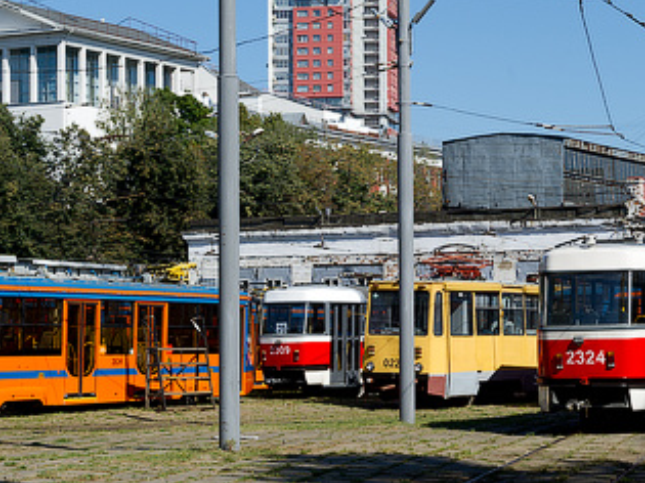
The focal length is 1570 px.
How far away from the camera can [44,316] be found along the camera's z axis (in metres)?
28.8

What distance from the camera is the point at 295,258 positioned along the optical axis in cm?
5561

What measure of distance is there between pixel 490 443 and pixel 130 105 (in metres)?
57.5

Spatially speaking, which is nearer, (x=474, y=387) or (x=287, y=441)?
(x=287, y=441)

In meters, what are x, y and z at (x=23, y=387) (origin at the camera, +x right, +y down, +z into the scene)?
(-5.34, 2.63, 28.45)

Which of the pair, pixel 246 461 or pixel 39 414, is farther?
pixel 39 414

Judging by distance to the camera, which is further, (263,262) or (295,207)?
(295,207)

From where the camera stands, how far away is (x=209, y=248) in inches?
2253

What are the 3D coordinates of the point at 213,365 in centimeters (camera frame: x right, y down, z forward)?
(-226, 260, 3298)

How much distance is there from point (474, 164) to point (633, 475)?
5337 cm

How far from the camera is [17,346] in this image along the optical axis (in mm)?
28315

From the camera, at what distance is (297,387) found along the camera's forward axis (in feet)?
132

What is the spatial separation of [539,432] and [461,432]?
1.15 m

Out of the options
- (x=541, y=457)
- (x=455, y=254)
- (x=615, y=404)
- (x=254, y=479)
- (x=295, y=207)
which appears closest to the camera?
(x=254, y=479)

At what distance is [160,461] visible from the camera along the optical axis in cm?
1742

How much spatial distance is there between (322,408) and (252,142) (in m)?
45.1

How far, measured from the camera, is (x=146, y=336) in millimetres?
31184

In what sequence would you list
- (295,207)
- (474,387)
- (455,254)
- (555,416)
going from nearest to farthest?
(555,416), (474,387), (455,254), (295,207)

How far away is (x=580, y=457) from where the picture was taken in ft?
59.6

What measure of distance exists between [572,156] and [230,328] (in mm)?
53901

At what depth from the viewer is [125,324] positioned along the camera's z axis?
101ft

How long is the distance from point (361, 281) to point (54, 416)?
1601 cm

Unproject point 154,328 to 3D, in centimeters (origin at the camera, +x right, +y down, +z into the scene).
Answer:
(-332, 173, 3140)
